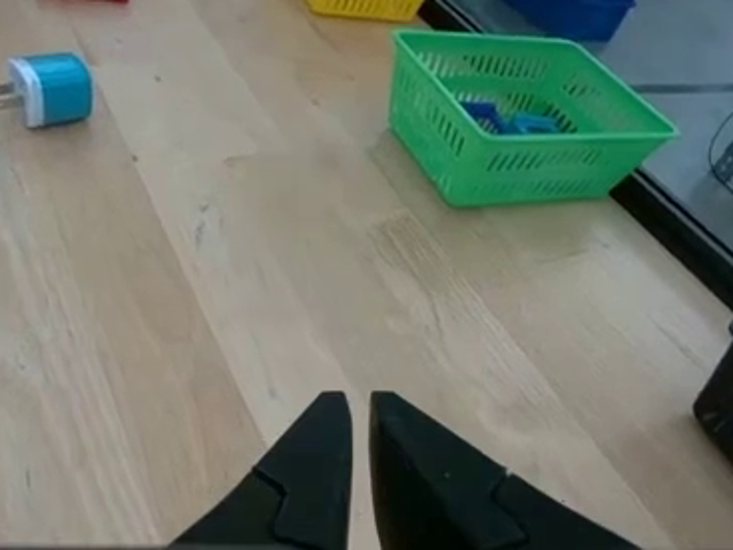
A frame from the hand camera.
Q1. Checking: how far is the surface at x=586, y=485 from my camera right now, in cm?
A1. About 27.2 centimeters.

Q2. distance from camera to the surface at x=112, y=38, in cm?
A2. Roughly 41.0 centimeters from the viewpoint.

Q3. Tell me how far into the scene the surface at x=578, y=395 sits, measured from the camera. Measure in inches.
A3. Somewhere near 12.1 inches.

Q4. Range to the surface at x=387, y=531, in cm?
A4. I'd say 9.0 centimeters.

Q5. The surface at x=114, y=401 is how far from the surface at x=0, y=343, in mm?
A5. Straight line: 50 millimeters.

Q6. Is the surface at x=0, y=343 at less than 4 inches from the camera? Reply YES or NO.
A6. NO

